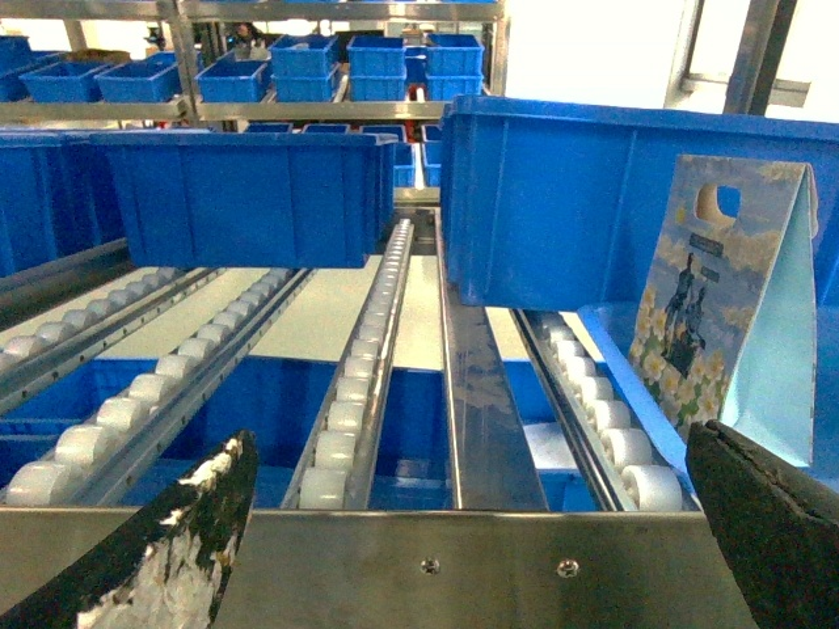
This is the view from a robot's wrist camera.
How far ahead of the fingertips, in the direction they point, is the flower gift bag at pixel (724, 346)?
14.3 centimeters
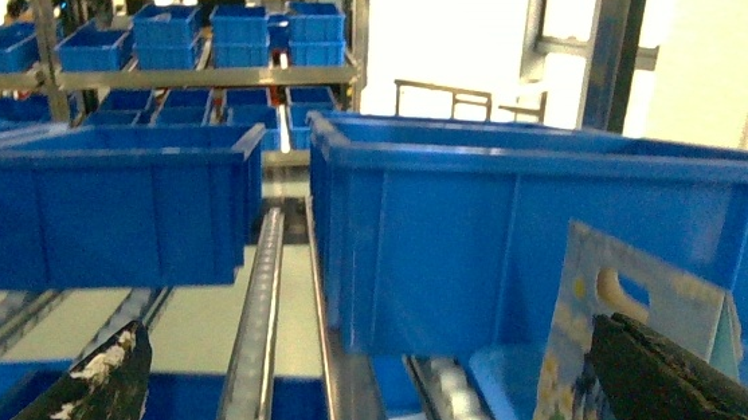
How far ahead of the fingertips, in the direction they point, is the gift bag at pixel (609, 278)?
15.7 centimeters
